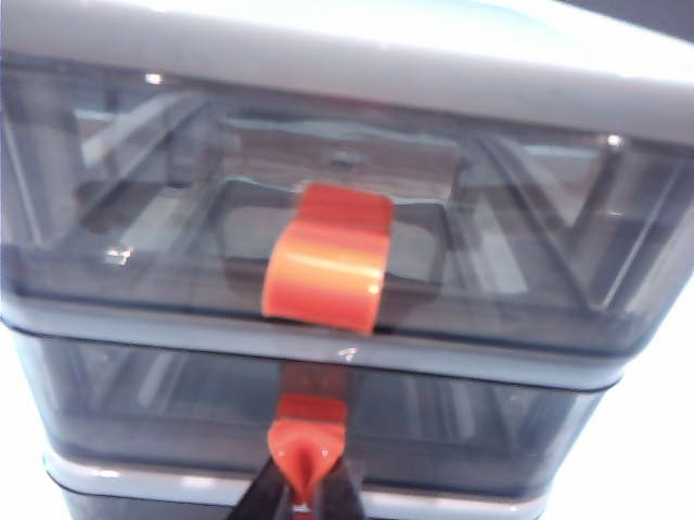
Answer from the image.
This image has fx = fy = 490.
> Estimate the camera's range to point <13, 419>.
Roughly 18.6 cm from the viewpoint.
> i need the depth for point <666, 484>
Estimated at 20.4 cm.
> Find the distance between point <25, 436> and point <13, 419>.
approx 1.0 cm
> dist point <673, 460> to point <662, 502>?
It's about 2.7 cm.
